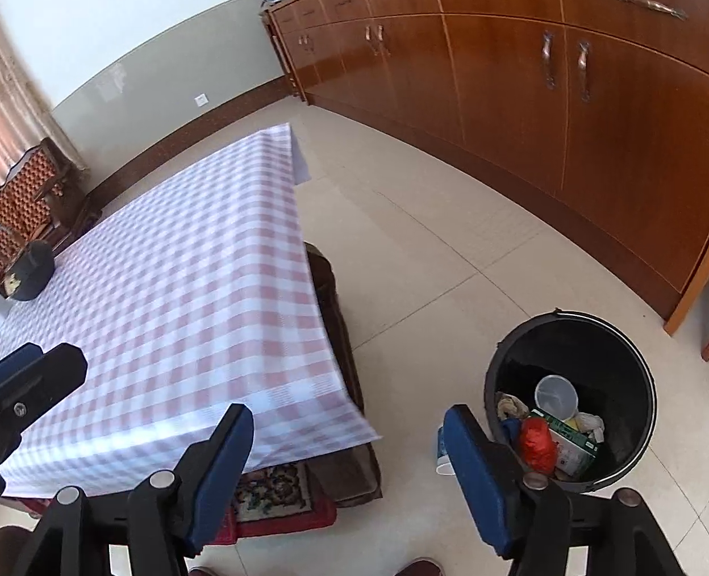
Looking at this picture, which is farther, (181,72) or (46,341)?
(181,72)

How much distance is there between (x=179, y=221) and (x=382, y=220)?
2.318ft

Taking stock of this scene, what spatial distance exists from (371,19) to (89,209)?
2338 mm

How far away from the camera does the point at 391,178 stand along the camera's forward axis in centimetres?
120.1

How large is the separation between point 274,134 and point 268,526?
0.666 metres

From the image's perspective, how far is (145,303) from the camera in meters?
0.325

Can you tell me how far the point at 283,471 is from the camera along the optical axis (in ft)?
1.696

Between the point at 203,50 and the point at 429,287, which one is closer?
the point at 429,287

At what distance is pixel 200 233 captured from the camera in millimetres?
381

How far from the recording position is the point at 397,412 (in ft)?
2.098

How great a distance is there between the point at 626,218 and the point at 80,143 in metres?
3.152

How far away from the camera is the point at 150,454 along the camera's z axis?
0.230 m

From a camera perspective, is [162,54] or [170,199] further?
[162,54]

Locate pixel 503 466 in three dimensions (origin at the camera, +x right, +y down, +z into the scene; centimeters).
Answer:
(3.9, 4.5, 7.6)

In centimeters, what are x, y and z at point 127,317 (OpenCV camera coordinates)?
(-24.7, 2.8, 32.2)

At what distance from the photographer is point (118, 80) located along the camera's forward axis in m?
1.779

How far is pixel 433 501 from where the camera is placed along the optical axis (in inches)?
19.98

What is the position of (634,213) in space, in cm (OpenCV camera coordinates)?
(58.6, -17.2, 54.5)

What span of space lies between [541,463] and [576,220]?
61.6 cm

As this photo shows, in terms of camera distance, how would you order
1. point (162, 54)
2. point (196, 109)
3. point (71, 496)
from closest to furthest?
point (71, 496) < point (162, 54) < point (196, 109)

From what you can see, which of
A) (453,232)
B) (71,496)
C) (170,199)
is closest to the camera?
(71,496)

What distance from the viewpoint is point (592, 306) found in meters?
0.662

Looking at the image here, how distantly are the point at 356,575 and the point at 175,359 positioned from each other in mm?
495
